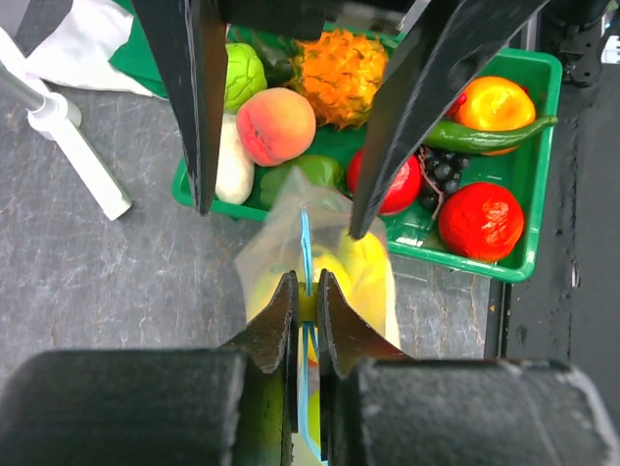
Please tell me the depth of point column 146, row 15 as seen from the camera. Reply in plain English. It's about 10.4 cm away.
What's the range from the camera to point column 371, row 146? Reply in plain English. Around 15.4 cm.
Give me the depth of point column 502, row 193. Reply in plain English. Depth: 36.5 cm.
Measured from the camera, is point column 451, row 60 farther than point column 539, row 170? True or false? false
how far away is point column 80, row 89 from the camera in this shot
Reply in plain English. The camera is 53.7 cm from point column 80, row 89.
